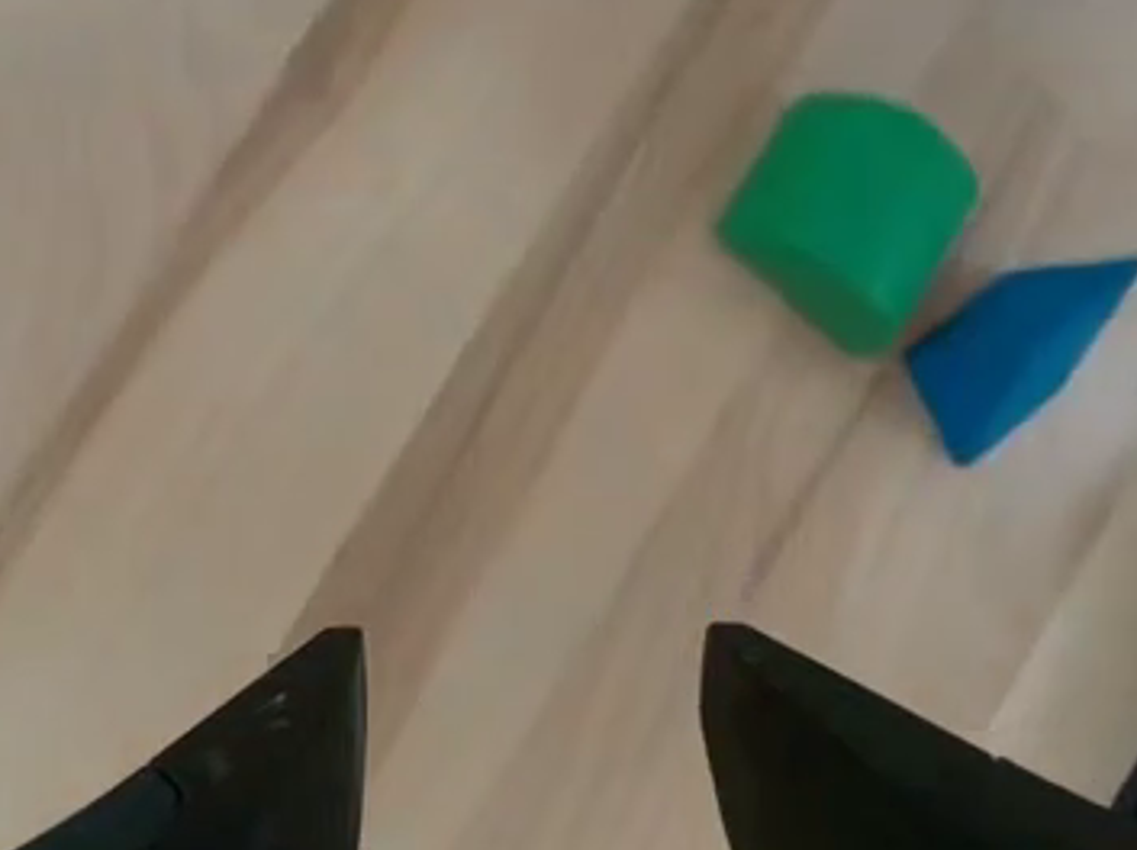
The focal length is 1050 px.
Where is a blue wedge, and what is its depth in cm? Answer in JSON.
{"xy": [1019, 355], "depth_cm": 18.3}
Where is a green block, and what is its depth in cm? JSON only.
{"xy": [848, 214], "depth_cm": 16.9}
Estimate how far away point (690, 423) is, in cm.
18.5
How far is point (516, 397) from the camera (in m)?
0.174
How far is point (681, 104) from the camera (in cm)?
17.6
